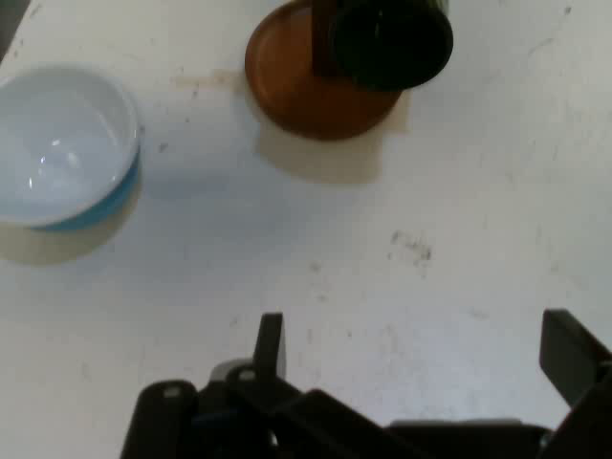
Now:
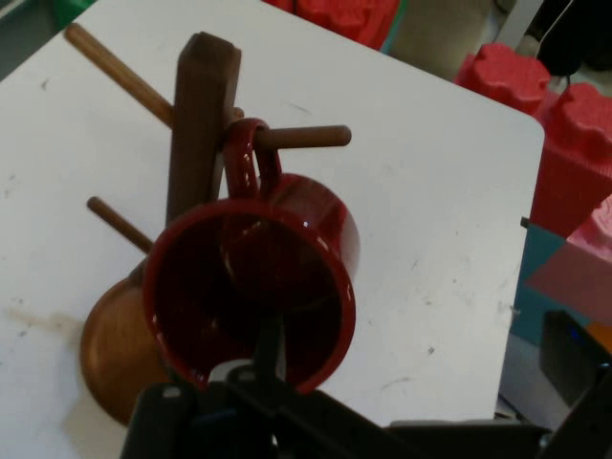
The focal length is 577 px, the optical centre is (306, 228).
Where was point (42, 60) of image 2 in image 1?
out of view
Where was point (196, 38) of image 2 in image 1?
out of view
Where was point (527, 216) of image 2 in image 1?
out of view
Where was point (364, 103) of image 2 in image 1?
out of view
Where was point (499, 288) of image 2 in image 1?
out of view
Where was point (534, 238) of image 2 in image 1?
out of view
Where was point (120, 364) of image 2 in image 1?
[286, 90]
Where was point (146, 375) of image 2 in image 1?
[311, 93]
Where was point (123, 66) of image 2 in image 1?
out of view
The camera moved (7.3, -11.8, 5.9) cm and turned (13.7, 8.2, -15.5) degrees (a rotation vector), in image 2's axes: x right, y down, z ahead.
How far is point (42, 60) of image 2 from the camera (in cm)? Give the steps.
Same point in image 1: out of view, so can't triangulate
Depth ≈ 66.0 cm
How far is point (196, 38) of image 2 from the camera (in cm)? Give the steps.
Same point in image 1: out of view, so can't triangulate
Depth ≈ 24.7 cm
